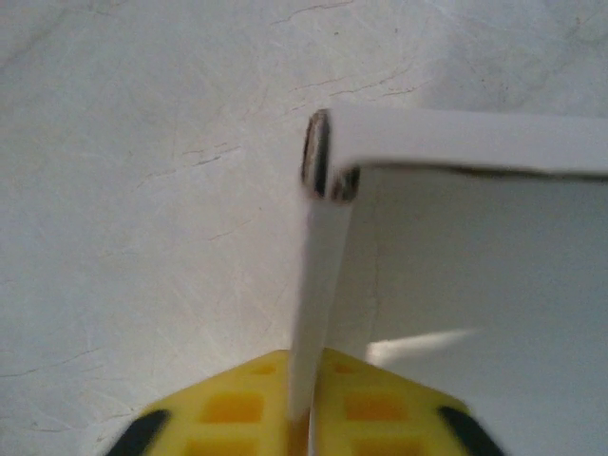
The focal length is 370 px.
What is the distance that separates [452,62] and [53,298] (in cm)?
16.9

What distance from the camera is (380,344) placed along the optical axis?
0.131 m

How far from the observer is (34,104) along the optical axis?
137 mm

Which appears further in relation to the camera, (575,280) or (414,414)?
(575,280)

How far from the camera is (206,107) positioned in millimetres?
134

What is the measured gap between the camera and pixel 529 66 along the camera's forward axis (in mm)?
129

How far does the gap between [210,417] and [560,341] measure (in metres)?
0.125

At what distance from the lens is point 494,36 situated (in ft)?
0.425

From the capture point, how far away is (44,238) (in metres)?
0.138

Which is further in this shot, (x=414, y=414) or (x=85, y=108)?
(x=85, y=108)

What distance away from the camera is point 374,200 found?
129 millimetres

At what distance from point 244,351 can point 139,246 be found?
0.054m

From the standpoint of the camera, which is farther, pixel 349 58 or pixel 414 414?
pixel 349 58

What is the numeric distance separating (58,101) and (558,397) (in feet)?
0.688

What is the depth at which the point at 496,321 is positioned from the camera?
12.8 cm

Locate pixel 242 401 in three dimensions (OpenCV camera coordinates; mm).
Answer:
(-11, 33, 71)

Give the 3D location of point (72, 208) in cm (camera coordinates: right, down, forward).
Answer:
(-8.4, -0.8, 13.7)

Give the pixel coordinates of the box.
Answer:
[318,284]
